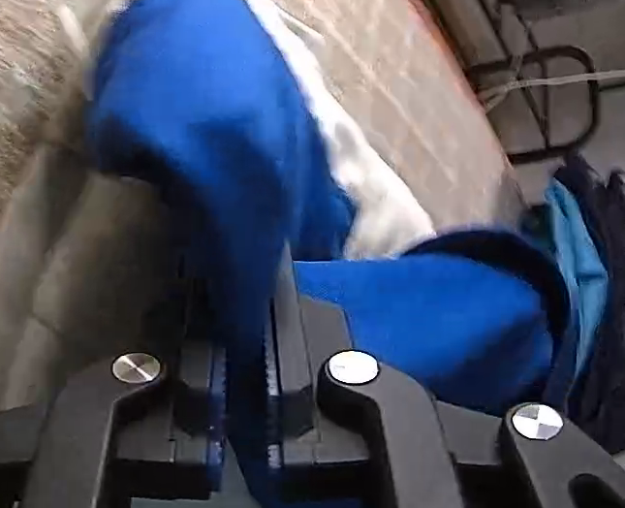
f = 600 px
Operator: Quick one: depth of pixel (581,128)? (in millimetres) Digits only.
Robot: 1316
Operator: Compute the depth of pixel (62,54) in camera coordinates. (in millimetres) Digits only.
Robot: 198
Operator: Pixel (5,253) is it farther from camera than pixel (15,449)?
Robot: yes
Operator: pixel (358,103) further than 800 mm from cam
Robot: no
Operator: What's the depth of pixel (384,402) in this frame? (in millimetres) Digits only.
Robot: 80
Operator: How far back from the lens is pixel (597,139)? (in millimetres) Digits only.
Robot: 1656
